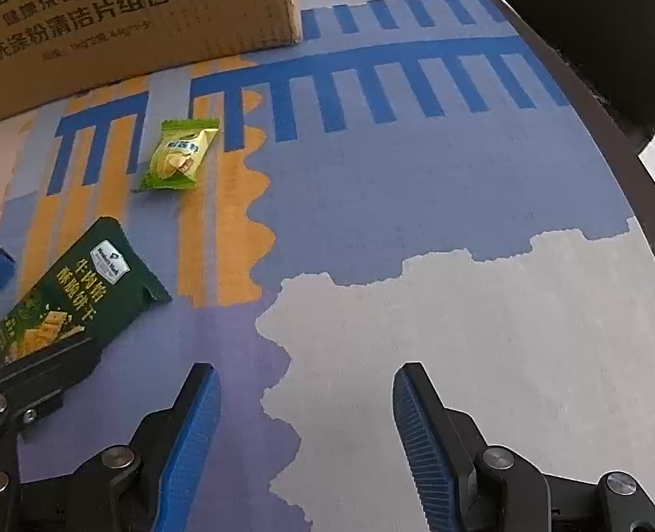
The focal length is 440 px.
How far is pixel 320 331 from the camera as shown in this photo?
150 mm

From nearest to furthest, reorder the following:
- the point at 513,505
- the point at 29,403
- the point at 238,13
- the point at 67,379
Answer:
the point at 513,505, the point at 29,403, the point at 67,379, the point at 238,13

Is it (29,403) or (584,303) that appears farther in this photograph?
(584,303)

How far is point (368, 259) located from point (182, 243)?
0.074 metres

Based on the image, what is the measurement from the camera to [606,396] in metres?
0.128

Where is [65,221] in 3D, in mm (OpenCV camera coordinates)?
(-124, -21, 183)

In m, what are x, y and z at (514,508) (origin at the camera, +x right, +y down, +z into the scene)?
(0.033, 0.042, 0.063)

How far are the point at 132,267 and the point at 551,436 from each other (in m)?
0.161

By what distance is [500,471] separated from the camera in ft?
0.238

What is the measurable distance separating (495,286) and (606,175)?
0.085 metres

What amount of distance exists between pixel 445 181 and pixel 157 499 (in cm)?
15.4

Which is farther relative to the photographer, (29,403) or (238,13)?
(238,13)

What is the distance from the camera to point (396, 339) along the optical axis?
0.146 m

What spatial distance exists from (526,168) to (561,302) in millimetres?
62

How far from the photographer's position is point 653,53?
15.49 inches

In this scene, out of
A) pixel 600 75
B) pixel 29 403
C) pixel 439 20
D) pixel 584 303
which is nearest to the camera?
pixel 29 403

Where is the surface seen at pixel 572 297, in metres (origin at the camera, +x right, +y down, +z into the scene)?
(0.092, 0.012, 0.146)

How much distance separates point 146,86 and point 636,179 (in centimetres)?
26.4

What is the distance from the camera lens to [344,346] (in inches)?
5.77

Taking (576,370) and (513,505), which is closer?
(513,505)

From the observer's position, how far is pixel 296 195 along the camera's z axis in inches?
6.96

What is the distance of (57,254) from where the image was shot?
0.571ft

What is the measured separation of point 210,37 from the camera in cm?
21.1
